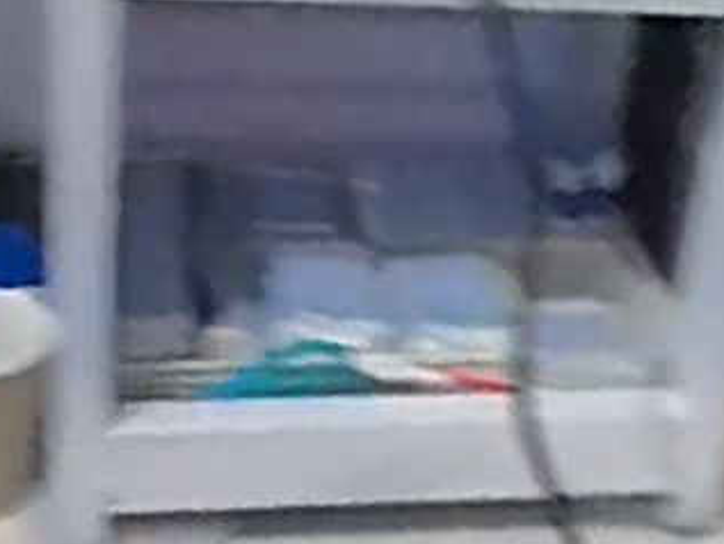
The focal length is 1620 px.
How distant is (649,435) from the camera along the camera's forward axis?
0.854 m

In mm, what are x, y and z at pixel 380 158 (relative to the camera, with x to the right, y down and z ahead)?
(13, -80, 1146)

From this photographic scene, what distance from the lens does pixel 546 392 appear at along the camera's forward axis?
33.46 inches

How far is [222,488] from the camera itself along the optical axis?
83.9cm

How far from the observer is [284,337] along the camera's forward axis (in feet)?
2.769

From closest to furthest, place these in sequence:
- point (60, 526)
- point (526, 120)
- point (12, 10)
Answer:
point (60, 526) → point (12, 10) → point (526, 120)

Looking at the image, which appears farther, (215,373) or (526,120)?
(526,120)

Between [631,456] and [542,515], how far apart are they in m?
0.057

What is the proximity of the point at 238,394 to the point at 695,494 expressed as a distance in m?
0.258

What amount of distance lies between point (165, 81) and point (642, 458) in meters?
0.376

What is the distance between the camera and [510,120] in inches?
45.62

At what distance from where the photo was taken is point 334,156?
112.6 centimetres

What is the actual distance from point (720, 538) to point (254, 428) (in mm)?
264

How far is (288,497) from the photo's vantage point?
0.845m

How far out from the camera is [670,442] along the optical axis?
861 millimetres

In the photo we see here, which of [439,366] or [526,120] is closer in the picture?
[439,366]

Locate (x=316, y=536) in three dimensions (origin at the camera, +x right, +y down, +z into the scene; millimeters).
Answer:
(-23, 135, 848)

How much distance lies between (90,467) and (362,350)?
14.9 centimetres

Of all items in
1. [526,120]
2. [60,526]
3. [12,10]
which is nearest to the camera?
[60,526]

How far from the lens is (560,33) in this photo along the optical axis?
3.597 feet

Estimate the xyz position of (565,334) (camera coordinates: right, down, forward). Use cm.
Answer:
(11.5, 3.5, 91.5)
